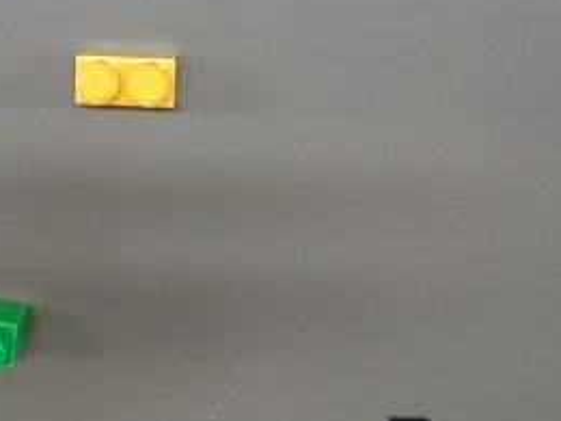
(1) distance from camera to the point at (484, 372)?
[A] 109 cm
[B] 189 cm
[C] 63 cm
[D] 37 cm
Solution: [C]
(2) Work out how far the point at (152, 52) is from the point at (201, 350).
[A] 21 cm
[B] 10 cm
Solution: [A]
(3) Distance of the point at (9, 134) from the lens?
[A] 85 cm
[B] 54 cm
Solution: [B]
